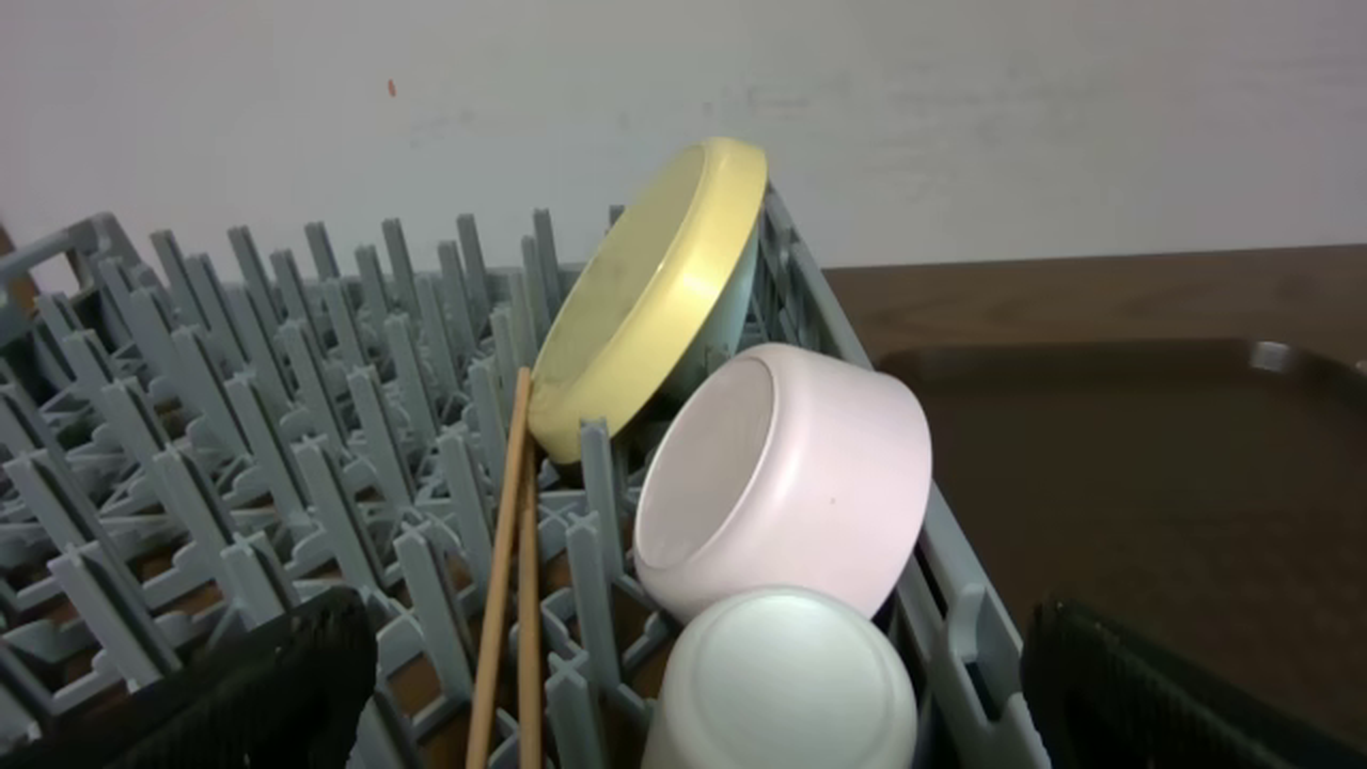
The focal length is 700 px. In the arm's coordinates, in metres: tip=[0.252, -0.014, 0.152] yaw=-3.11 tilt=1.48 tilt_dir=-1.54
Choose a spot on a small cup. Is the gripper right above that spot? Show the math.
Small cup: at (784, 693)
Going straight down, the gripper lands: below the image
Gap right in the image ≈ 0.021 m
Gap up in the image ≈ 0.032 m
Image right, in the arm's axes = (cos(yaw), sin(yaw)) = (cos(-3.11), sin(-3.11)) = (-1.000, -0.032)
Image up, in the arm's axes = (-sin(yaw), cos(yaw)) = (0.032, -1.000)
Move = gap right × image right + gap up × image up = 0.021 × (-1.000, -0.032) + 0.032 × (0.032, -1.000) = (-0.020, -0.033) m
Goal = tip + move = (0.252, -0.014) + (-0.020, -0.033) = (0.232, -0.047) m
Length of the move = √((-0.020)² + (-0.033)²) = 0.039 m
Lined up (within 0.02 m)? 0.039 ≥ 0.02, so no
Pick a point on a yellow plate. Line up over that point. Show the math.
Yellow plate: at (656, 274)
Going straight down, the gripper lands: below the image
Gap right in the image ≈ -0.012 m
Gap up in the image ≈ 0.191 m
Image right, in the arm's axes = (cos(yaw), sin(yaw)) = (cos(-3.11), sin(-3.11)) = (-1.000, -0.032)
Image up, in the arm's axes = (-sin(yaw), cos(yaw)) = (0.032, -1.000)
Move = gap right × image right + gap up × image up = -0.012 × (-1.000, -0.032) + 0.191 × (0.032, -1.000) = (0.018, -0.191) m
Goal = tip + move = (0.252, -0.014) + (0.018, -0.191) = (0.270, -0.205) m
Length of the move = √(0.018² + (-0.191)²) = 0.192 m
Lined up before the move (within 0.02 m)? 0.192 ≥ 0.02, so no
